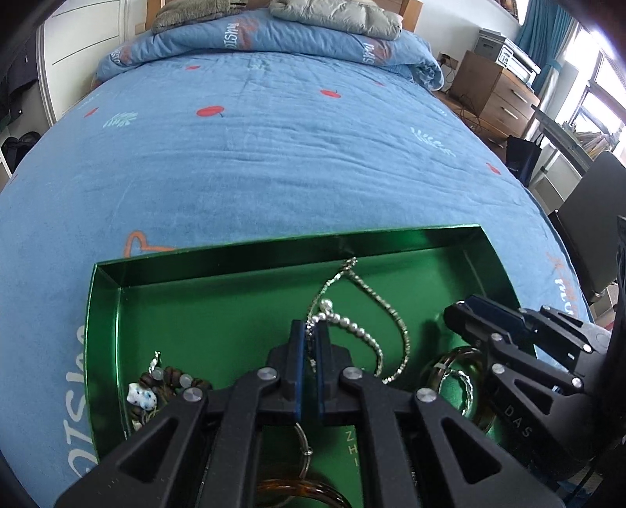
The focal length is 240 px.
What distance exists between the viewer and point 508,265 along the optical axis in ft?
0.714

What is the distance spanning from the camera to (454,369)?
134 mm

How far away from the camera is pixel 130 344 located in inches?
4.43

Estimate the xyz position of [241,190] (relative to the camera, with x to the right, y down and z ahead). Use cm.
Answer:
(-6.0, -6.4, 19.8)

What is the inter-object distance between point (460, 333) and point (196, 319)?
16.8 cm

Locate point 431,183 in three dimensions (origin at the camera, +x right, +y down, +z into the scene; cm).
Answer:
(15.8, -10.5, 27.2)

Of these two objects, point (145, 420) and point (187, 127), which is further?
point (187, 127)

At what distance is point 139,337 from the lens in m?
0.116

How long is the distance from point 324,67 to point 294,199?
26.21 inches

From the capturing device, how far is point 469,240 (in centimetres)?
18.8

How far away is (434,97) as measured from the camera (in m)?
0.723

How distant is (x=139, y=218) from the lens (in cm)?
16.4

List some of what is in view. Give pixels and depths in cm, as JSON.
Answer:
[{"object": "bedspread", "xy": [274, 156], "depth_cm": 23.5}]

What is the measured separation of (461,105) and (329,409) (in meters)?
1.713

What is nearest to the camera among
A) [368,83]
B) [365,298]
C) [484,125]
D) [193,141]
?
[365,298]

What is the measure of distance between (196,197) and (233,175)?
43 mm

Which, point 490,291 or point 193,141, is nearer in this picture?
point 490,291

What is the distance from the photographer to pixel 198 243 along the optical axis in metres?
0.161
